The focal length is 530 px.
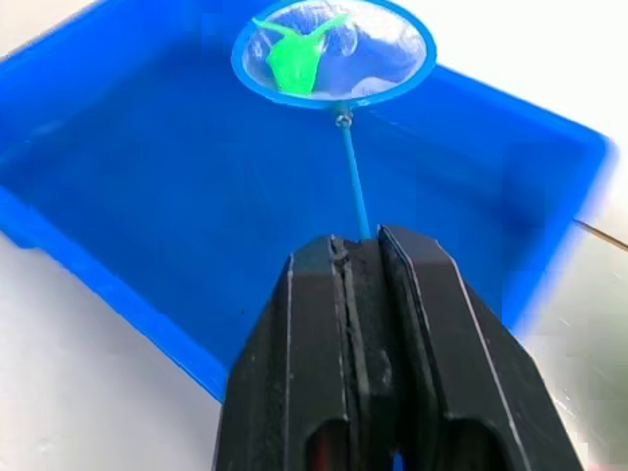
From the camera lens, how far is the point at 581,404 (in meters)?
0.239

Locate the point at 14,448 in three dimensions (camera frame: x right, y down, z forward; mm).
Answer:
(-144, 102, 260)

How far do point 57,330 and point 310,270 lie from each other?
10.23 inches

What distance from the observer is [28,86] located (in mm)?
307

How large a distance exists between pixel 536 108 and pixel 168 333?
0.671ft

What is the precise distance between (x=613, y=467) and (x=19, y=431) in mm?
274

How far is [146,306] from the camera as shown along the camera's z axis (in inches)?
8.78

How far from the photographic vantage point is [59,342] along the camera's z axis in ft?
0.932

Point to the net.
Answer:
(336, 50)

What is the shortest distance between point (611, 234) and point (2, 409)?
0.332 m

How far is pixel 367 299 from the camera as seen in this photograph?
0.072m

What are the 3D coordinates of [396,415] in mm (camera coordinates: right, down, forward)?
(10, 21, 62)

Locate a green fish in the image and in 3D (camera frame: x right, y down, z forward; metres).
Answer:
(294, 55), at (-0.007, -0.068, 0.196)

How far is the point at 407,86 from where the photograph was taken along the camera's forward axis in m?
0.189

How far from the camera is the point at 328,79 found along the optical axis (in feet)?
0.638

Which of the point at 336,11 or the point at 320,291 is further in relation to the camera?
the point at 336,11

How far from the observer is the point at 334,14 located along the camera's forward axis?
0.667 feet
